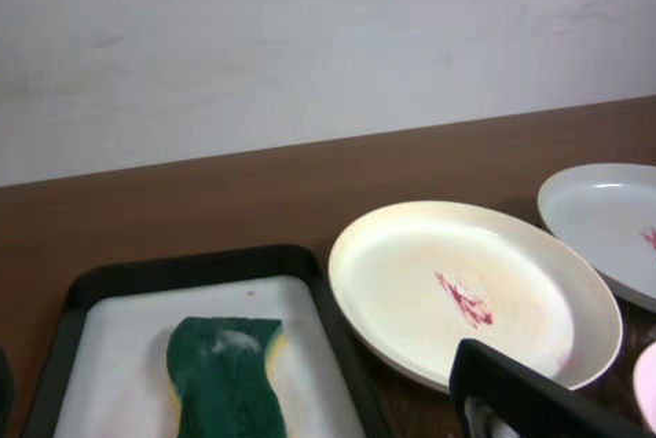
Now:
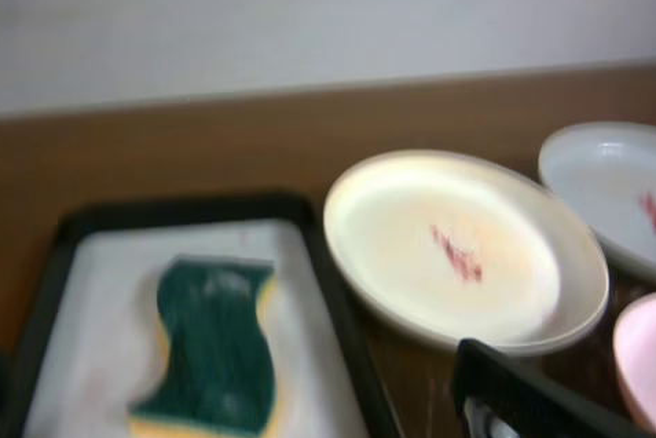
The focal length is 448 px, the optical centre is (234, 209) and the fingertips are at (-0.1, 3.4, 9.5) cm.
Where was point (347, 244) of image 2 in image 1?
[353, 296]
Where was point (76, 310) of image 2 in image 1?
[87, 377]
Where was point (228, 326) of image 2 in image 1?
[238, 384]
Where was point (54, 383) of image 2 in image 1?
out of view
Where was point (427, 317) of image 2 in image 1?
[439, 367]
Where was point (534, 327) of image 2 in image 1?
[551, 373]
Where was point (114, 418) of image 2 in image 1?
out of view
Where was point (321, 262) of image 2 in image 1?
[328, 316]
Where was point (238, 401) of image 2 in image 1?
out of view
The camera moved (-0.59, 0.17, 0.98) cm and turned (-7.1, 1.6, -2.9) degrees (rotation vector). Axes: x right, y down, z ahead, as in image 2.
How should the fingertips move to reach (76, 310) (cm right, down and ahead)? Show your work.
In image 1: (87, 377)
Lens distortion: small
Without the rotation = (87, 377) rotated by (7.1, -1.6, 2.9) degrees = (72, 310)
Shift in x = 72 - 76 = -4 px, too small to triangulate
Depth by eye ≈ 29.7 cm
Right of the camera ≈ -10.6 cm
Down from the camera ≈ 6.8 cm
Offset = (right, down, depth) - fingertips = (-10.6, 6.8, 29.7) - (-0.1, 3.4, 9.5) = (-10.5, 3.4, 20.2) cm
Would the fingertips close on that exact spot? no
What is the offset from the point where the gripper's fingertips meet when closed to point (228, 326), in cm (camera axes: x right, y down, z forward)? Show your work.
In image 1: (238, 384)
Lens distortion: small
Without the rotation = (238, 384) rotated by (7.1, -1.6, 2.9) degrees = (218, 322)
Shift in x = 218 - 228 = -10 px
Pixels from centre = 218 - 234 = -16 px
Depth = (focal length · move right - pixels from centre · move ahead) / shift = (448 · (-0.59) - (-16) · 0.98) / (-10) = (-264.32 - (-15.68)) / (-10) = -248.64 / (-10) = 24.9 cm
Right of the camera = (x - centre x) · depth / focal length = (228 - 234) · 24.9 / 448 = -0.3 cm
Down from the camera = (y - centre y) · depth / focal length = (326 - 209) · 24.9 / 448 = 6.5 cm
Offset = (right, down, depth) - fingertips = (-0.3, 6.5, 24.9) - (-0.1, 3.4, 9.5) = (-0.2, 3.1, 15.4) cm
Would the fingertips close on that exact spot? no
